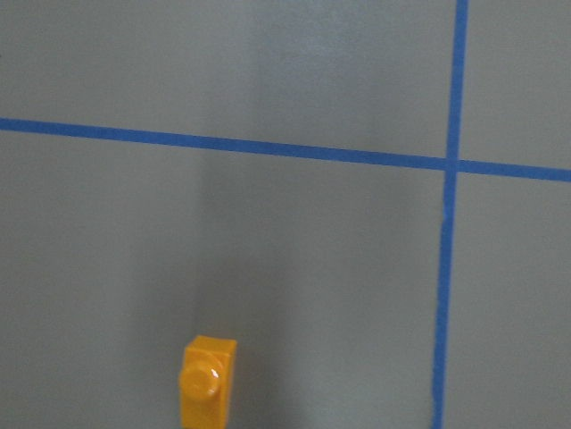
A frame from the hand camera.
**the camera and the spot at column 205, row 23 less than 30 inches apart? Reply YES or NO.**
YES.

**The spot at column 471, row 260 is less than 20 inches from camera, true? Reply YES or NO.**
YES.

**Please give distance of the spot at column 205, row 23 from the spot at column 138, row 220. Report lengths in inches.**
Best guess: 6.8 inches.

